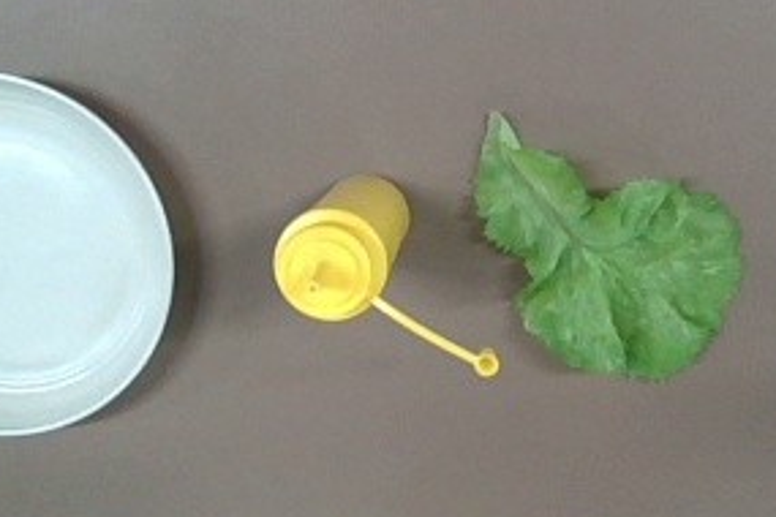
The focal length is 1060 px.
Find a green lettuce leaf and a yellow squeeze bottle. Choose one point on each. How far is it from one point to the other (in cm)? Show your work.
Green lettuce leaf: at (633, 265), depth ≈ 56.3 cm
Yellow squeeze bottle: at (336, 251), depth ≈ 42.5 cm
Gap in the image plane ≈ 13.9 cm
Depth gap = 56.3 − 42.5 = 13.8 cm
Distance = √(gap in the image plane² + depth gap²) = √(13.9² + 13.8²) = 19.6 cm
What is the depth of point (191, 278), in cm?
58.2
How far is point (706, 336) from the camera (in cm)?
57.4
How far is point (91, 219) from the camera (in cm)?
57.1
